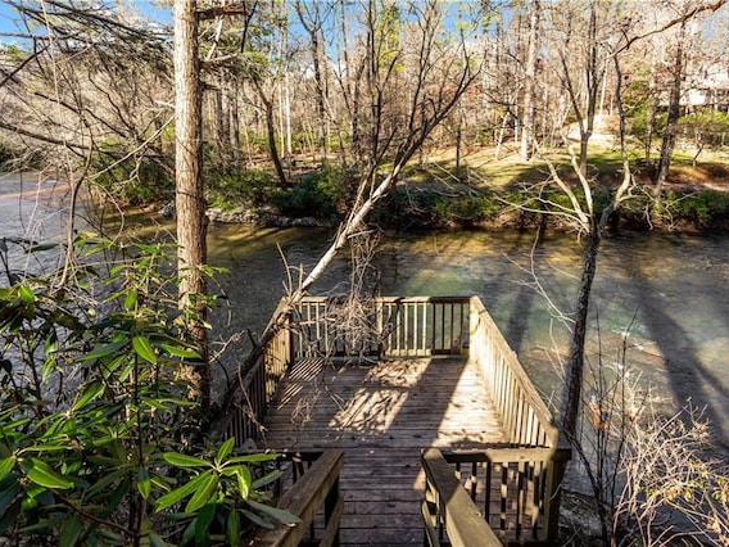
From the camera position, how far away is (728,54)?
5702 mm

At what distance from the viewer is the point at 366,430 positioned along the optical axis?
5180 millimetres

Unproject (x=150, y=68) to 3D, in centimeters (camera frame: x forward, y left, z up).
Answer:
(469, 203, 195)

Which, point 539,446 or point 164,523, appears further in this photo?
point 539,446

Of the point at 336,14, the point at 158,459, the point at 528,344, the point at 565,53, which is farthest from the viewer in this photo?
the point at 336,14

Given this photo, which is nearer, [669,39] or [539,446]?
[539,446]

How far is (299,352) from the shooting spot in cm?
694

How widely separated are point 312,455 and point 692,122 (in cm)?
2419

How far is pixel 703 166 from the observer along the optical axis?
2018cm

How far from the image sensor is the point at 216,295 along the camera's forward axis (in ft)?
10.9

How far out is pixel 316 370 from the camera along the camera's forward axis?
21.6ft

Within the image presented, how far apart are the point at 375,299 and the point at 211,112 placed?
66.2ft

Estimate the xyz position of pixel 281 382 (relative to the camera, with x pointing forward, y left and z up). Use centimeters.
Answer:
(618, 104, -137)

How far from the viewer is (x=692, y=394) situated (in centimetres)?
724

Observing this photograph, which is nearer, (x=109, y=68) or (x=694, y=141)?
(x=109, y=68)

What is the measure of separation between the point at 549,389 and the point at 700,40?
6655 mm

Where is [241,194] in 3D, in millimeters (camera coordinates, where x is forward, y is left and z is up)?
(18336, 4568, 2947)

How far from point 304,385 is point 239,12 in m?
4.14

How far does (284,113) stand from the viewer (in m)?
31.3

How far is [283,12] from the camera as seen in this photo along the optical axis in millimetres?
15794

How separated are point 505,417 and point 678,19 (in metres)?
4.05

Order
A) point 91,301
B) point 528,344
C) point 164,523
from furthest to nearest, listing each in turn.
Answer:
1. point 528,344
2. point 91,301
3. point 164,523

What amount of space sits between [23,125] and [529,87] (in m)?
6.80
